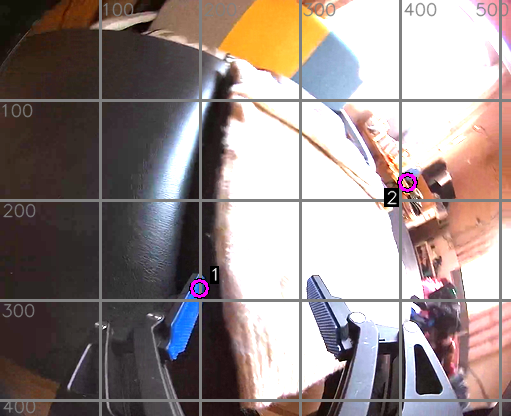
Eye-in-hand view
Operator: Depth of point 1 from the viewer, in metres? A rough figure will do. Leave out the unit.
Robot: 0.11
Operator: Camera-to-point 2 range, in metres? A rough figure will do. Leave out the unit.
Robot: 1.49
